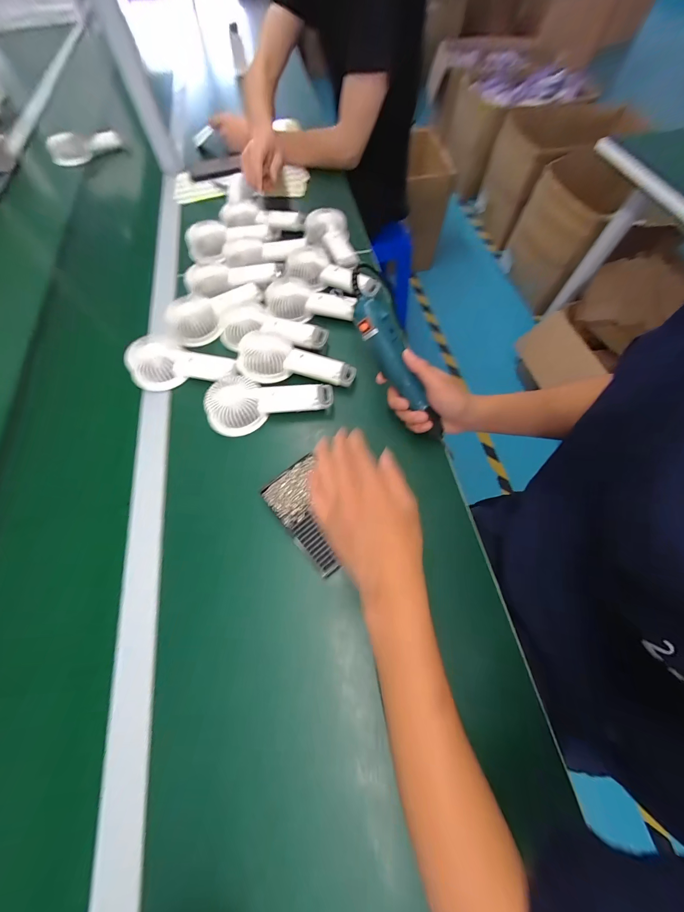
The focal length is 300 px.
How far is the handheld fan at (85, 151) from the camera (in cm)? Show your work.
Edge pixels: (47, 150), (125, 146)
True size across the line of sight: about 20.4 cm
Size in pixels = sqrt((125 - 47)^2 + (150 - 146)^2) = 78 px
Depth = focal length * true size / size in pixels = 300 * 20.4 / 78 = 78.5 cm
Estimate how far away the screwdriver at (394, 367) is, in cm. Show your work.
Edge pixels: (365, 296), (438, 436)
True size across the line of sight: about 21.1 cm
Size in pixels = sqrt((438 - 365)^2 + (436 - 296)^2) = 158 px
Depth = focal length * true size / size in pixels = 300 * 21.1 / 158 = 40.1 cm
